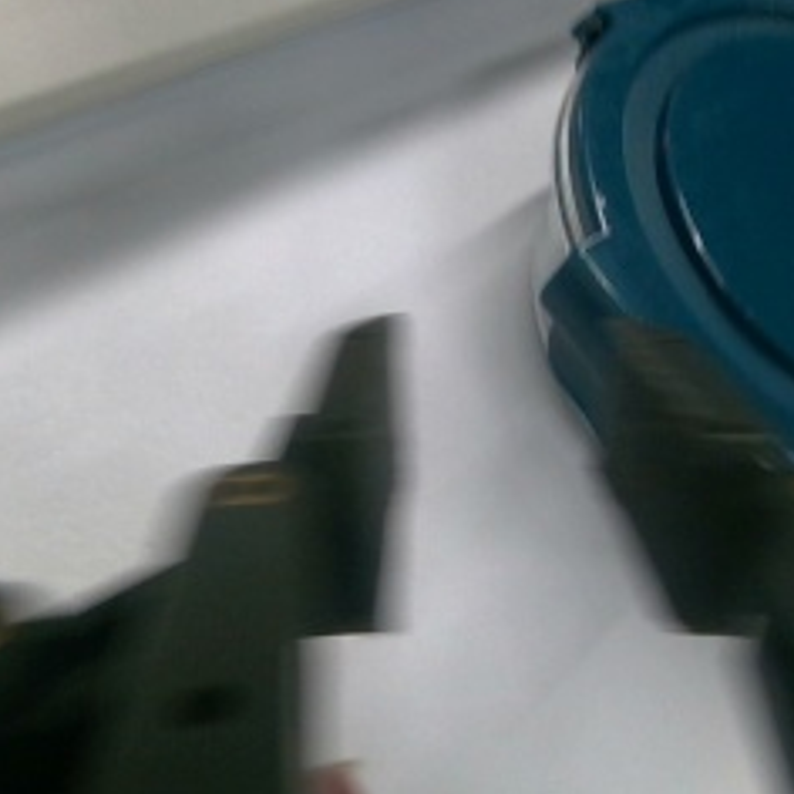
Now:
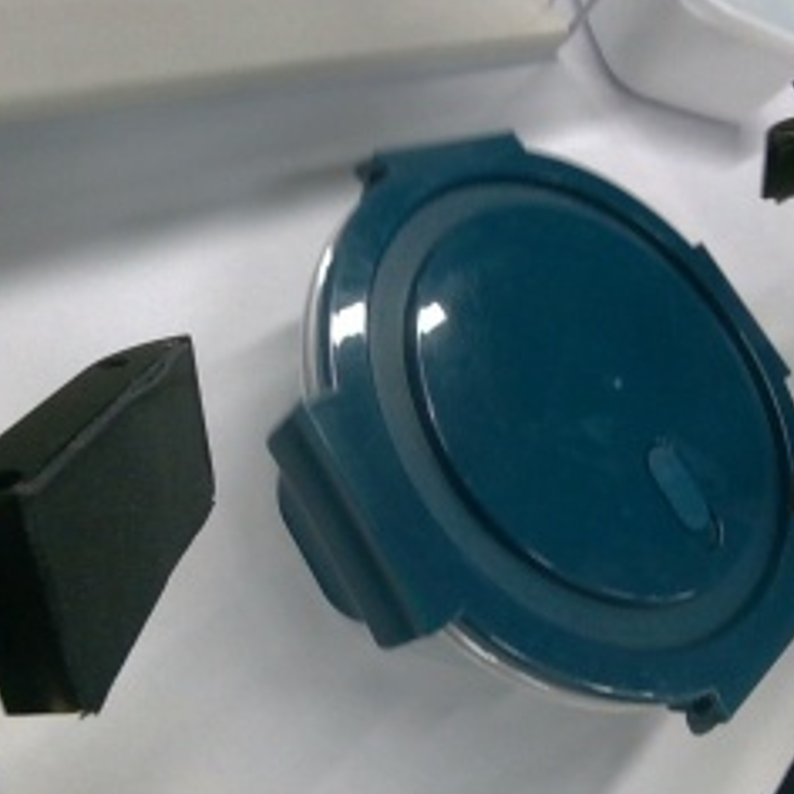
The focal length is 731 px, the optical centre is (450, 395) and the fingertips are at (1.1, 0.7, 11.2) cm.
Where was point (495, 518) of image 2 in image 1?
[783, 350]
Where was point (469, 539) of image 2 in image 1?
[760, 372]
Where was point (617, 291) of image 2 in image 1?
out of view
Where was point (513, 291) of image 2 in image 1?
[759, 123]
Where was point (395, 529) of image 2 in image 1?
[683, 363]
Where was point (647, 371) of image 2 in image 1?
out of view
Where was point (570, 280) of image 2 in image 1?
out of view
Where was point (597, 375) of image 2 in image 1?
out of view
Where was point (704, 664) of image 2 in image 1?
out of view
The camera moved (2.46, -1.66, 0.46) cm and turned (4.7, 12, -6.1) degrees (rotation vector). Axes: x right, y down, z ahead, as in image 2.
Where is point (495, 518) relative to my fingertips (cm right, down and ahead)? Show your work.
Match in image 1: (783, 350)
Lens distortion: small
Corrected for the turn = (783, 350) rotated by (-4.7, -12, 6.1) degrees = (612, 437)
Parallax in x = 612 − 495 = 117 px
Pixels from centre = 612 − 450 = 162 px
Depth = (focal length × move right − pixels from centre × move ahead) ÷ parallax = (731 × 2.46 − 162 × 0.46) ÷ 117 = (1798.26 − 74.52) ÷ 117 = 1723.74 ÷ 117 = 14.7 cm
Right of the camera = (x − centre x) × depth ÷ focal length = (495 − 450) × 14.7 ÷ 731 = 0.9 cm
Down from the camera = (y − centre y) × depth ÷ focal length = (518 − 395) × 14.7 ÷ 731 = 2.5 cm
From the fingertips = (right, down, depth) − fingertips = (0.9, 2.5, 14.7) − (1.1, 0.7, 11.2) = (-0.2, 1.8, 3.5) cm
Between the fingers? no
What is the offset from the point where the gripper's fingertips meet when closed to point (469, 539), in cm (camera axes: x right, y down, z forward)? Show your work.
Match in image 1: (760, 372)
Lens distortion: small
Corrected for the turn = (760, 372) rotated by (-4.7, -12, 6.1) degrees = (590, 455)
Parallax in x = 590 − 469 = 121 px
Pixels from centre = 590 − 450 = 140 px
Depth = (focal length × move right − pixels from centre × move ahead) ÷ parallax = (731 × 2.46 − 140 × 0.46) ÷ 121 = (1798.26 − 64.4) ÷ 121 = 1733.86 ÷ 121 = 14.3 cm
Right of the camera = (x − centre x) × depth ÷ focal length = (469 − 450) × 14.3 ÷ 731 = 0.4 cm
Down from the camera = (y − centre y) × depth ÷ focal length = (539 − 395) × 14.3 ÷ 731 = 2.8 cm
From the fingertips = (right, down, depth) − fingertips = (0.4, 2.8, 14.3) − (1.1, 0.7, 11.2) = (-0.7, 2.1, 3.1) cm
Between the fingers? no
